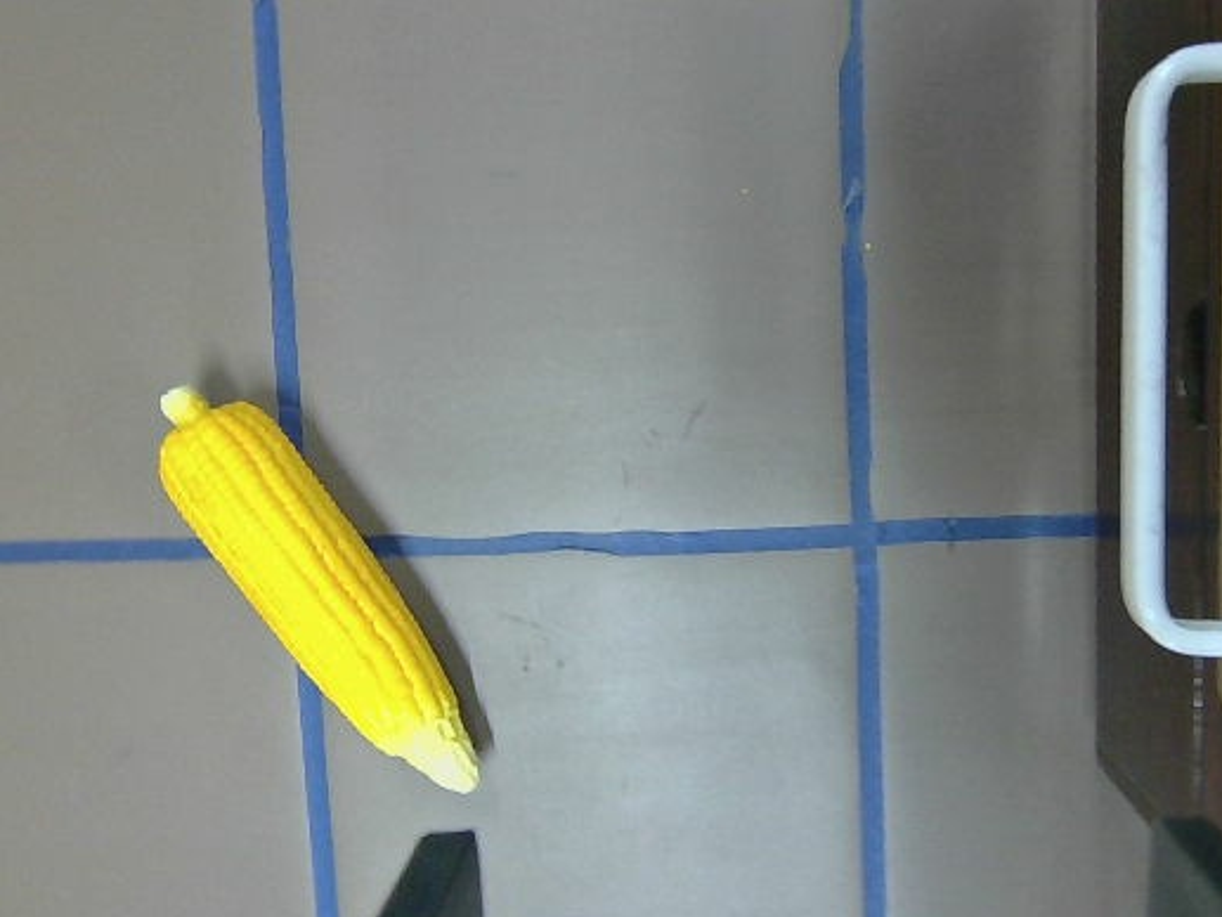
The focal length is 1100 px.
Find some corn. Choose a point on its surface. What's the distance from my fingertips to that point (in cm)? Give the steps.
Where the fingertips would meet: pixel (807, 848), depth ≈ 16.0 cm
Corn: pixel (235, 476), depth ≈ 42.4 cm
Forward = object depth - fingertip depth = 42.4 - 16.0 = 26.4 cm
Right of the fingertips ≈ -20.1 cm
Down from the fingertips ≈ -5.0 cm
Straight-line distance = √(forward² + right² + down²) = √(26.4² + (-20.1)² + (-5.0)²) = 33.6 cm
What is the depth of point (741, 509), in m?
0.47
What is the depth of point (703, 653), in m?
0.47
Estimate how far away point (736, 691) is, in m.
0.47
